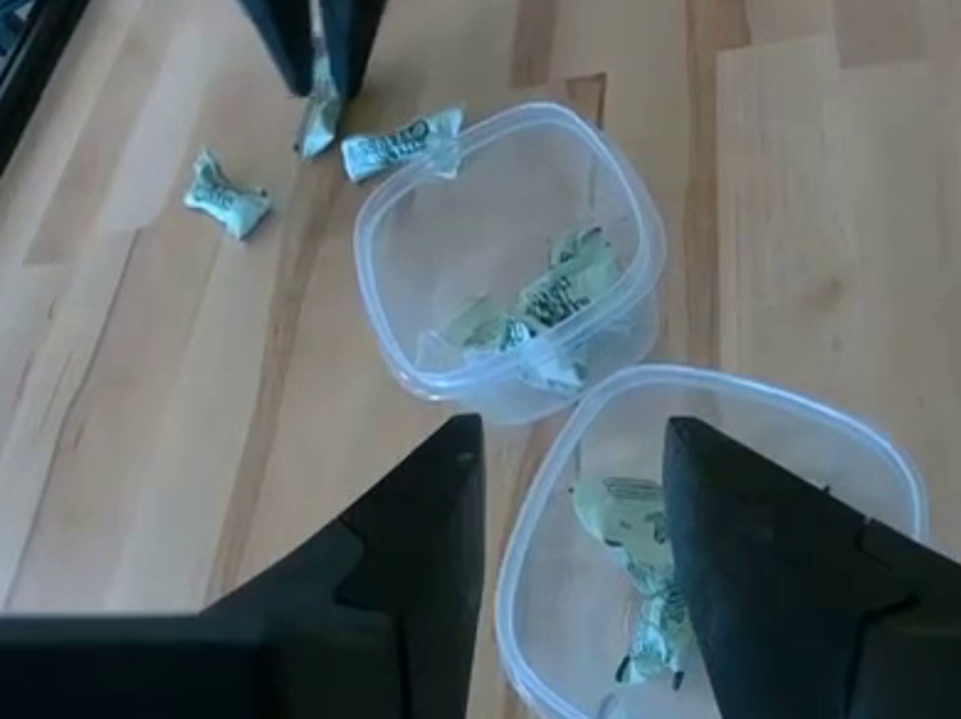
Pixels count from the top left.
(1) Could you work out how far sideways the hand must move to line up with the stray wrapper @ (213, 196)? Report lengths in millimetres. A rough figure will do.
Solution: 142 mm to the left.
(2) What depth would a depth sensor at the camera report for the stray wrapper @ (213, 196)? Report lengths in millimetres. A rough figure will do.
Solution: About 361 mm.
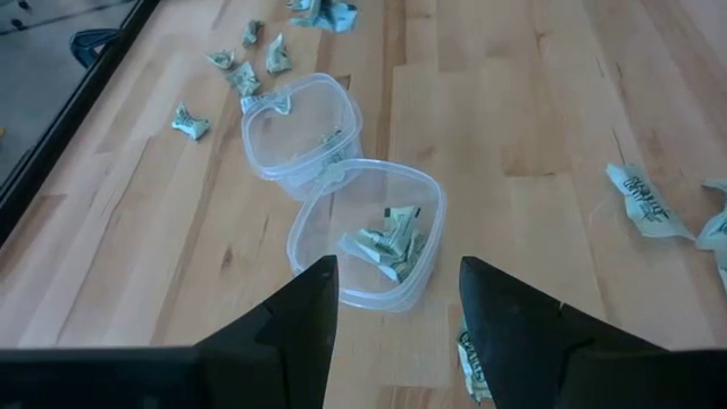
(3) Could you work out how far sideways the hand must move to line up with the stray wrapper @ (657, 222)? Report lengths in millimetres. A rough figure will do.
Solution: 160 mm to the right.
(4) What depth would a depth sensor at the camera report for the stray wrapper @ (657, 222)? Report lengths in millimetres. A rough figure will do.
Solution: About 213 mm.
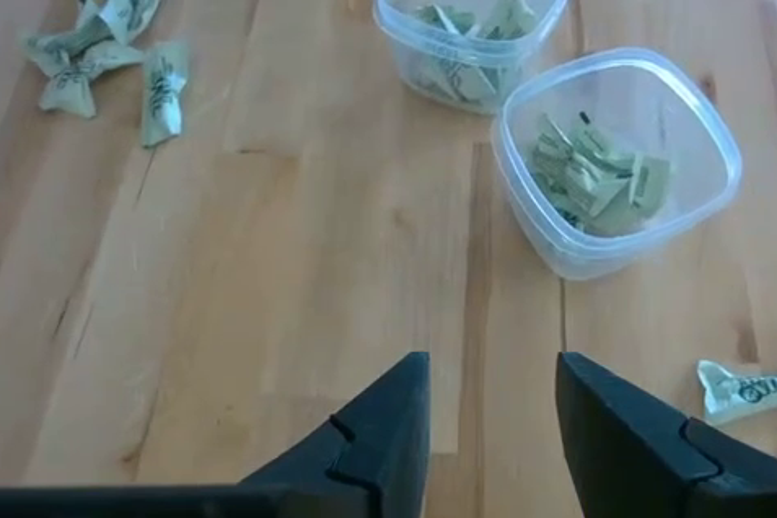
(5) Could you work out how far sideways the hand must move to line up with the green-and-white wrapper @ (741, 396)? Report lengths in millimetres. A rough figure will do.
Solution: 106 mm to the right.
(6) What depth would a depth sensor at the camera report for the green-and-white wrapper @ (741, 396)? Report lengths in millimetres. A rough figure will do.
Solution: About 214 mm.
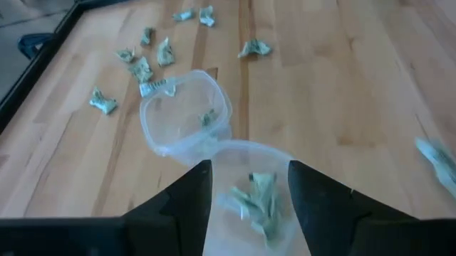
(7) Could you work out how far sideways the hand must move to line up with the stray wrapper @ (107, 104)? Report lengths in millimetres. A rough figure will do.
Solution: 187 mm to the left.
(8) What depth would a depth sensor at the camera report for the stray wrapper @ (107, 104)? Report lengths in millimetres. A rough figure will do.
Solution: About 329 mm.
